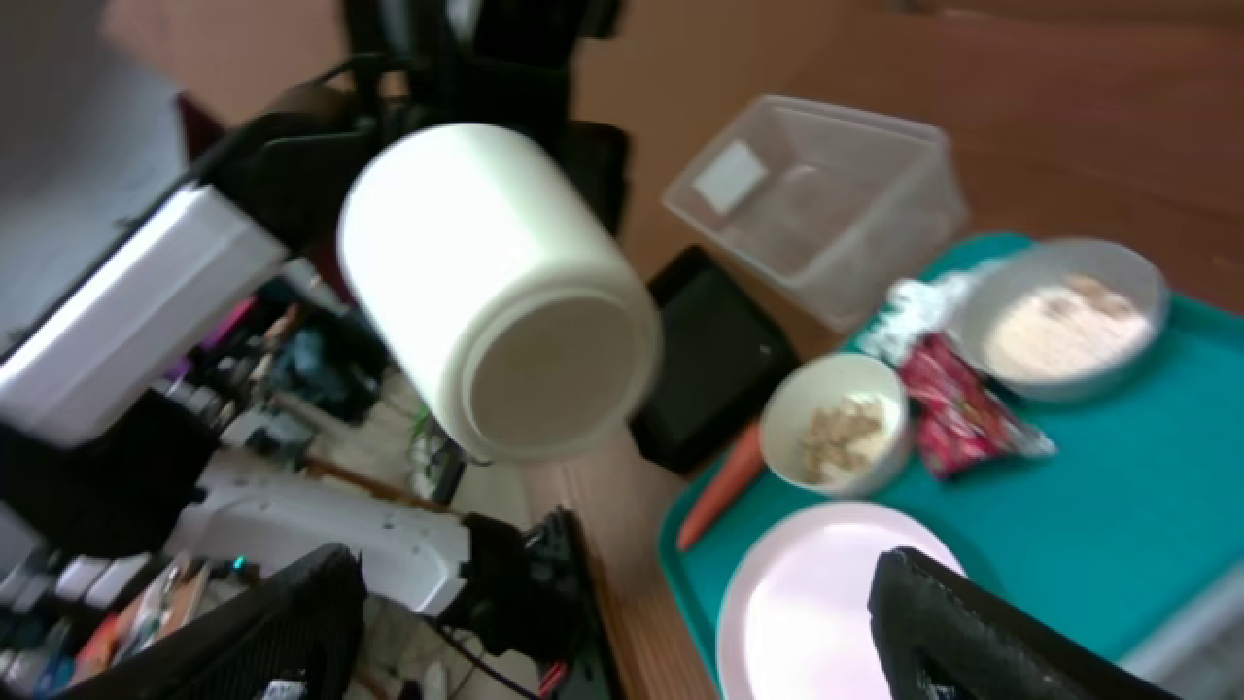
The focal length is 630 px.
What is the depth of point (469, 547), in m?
0.49
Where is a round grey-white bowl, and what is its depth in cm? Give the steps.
Position in the image: (1073, 255)
Edges: (1009, 388), (1116, 245)
Size in pixels = √((1116 − 1009)² + (388 − 245)²) = 179 px
Real size ≈ 12.0 cm
Distance from the camera = focal length × real size ÷ size in pixels = 630 × 12.0 ÷ 179 = 42.2 cm
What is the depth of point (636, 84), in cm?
92.8
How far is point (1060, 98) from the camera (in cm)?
59.1
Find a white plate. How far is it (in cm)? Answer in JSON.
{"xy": [797, 652], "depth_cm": 44.4}
